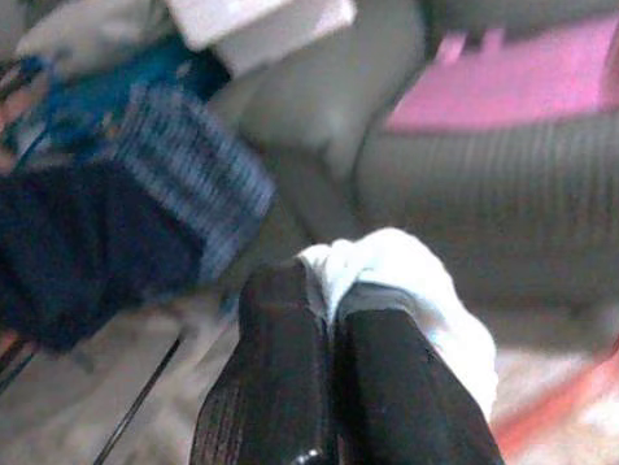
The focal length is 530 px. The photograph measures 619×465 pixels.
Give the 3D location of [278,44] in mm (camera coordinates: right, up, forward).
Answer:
(-69, 403, 1136)

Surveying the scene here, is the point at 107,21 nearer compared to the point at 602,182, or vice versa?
the point at 602,182

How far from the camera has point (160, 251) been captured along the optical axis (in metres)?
0.834

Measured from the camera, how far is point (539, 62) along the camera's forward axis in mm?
978

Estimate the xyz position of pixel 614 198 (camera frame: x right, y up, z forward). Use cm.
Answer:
(43.5, 4.9, 76.8)

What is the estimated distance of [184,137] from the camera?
90.1 centimetres

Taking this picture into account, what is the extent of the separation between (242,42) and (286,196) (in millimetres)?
352

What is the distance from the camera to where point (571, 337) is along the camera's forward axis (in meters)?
0.949

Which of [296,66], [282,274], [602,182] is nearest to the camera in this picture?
[282,274]

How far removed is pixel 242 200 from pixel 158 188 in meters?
0.145

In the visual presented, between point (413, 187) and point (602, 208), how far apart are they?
27.9 centimetres

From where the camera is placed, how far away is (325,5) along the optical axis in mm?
1101

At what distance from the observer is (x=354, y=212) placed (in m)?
0.989

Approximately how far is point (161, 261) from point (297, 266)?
0.790 metres

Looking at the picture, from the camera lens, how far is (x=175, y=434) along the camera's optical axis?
1.150 meters

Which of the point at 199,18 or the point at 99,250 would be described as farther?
the point at 199,18

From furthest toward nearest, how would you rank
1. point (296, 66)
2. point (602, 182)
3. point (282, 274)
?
1. point (296, 66)
2. point (602, 182)
3. point (282, 274)

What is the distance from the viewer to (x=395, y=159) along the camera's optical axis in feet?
2.955

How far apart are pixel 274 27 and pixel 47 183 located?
0.587m

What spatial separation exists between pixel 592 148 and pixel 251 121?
56.6 cm

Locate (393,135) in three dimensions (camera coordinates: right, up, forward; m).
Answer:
(0.144, 0.167, 0.920)

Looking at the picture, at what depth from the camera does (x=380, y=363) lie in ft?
0.213
